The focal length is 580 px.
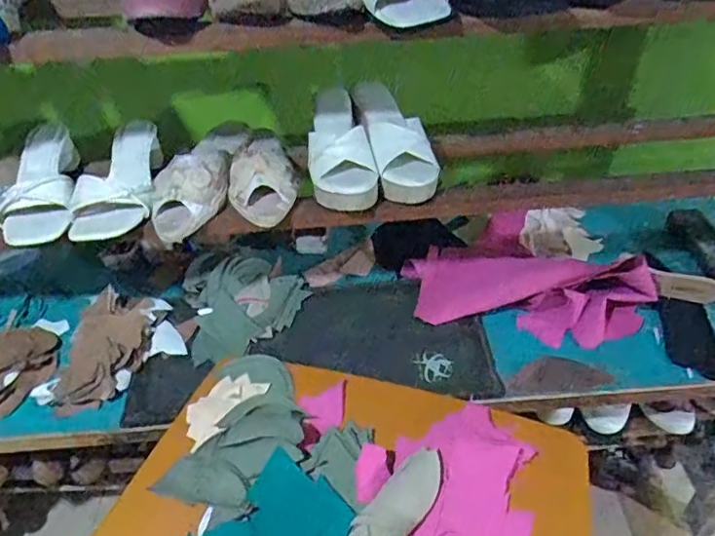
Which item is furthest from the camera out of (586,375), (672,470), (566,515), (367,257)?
(672,470)

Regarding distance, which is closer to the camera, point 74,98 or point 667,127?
point 667,127

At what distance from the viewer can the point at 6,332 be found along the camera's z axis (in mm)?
989

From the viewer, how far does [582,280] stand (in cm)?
89.3

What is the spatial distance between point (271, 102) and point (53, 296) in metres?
0.535

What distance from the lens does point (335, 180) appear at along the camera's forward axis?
0.766 meters

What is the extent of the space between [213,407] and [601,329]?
23.60 inches

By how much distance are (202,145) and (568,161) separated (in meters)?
0.590

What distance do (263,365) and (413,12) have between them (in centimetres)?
47.6

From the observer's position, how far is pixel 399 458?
2.185ft

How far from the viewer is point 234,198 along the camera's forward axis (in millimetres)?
772

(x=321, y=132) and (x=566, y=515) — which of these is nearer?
(x=566, y=515)

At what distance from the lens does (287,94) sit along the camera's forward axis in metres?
0.999

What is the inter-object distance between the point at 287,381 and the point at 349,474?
0.163 metres

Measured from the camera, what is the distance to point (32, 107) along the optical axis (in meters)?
1.073

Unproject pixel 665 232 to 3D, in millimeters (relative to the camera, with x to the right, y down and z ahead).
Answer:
(573, -66, 1087)

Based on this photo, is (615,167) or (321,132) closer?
(321,132)

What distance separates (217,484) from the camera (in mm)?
629

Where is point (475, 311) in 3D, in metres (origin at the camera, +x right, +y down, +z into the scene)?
(0.193, 0.071, 0.953)

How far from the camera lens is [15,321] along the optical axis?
1.016 m

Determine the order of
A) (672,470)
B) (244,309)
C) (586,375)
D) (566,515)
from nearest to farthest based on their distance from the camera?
1. (566,515)
2. (586,375)
3. (244,309)
4. (672,470)

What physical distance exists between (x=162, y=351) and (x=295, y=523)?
0.433 m

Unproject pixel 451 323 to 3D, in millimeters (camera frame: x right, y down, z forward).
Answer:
(153, 89, 948)
